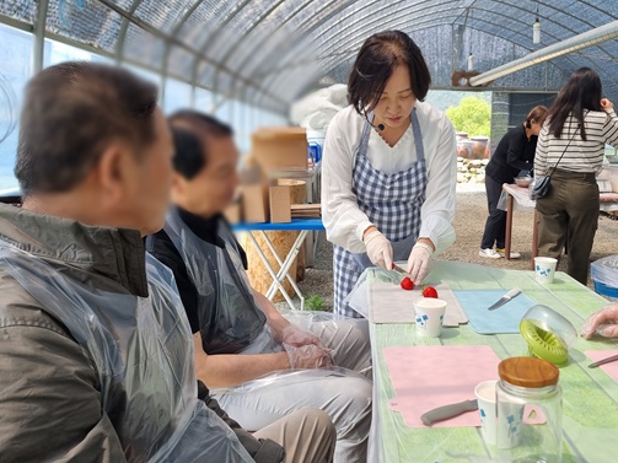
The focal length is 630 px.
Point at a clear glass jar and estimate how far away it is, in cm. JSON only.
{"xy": [530, 418], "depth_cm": 88.5}
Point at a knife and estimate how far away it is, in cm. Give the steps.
Pixel: (447, 412)
Edge pixels: (420, 419), (477, 403)
Size in pixels = sqrt((477 - 420)^2 + (419 - 403)^2) = 59 px
Real size ≈ 9.1 cm
Depth = focal length * real size / size in pixels = 630 * 9.1 / 59 = 97.2 cm
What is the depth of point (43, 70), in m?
0.486
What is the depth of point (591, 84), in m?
1.354
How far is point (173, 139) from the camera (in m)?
0.501
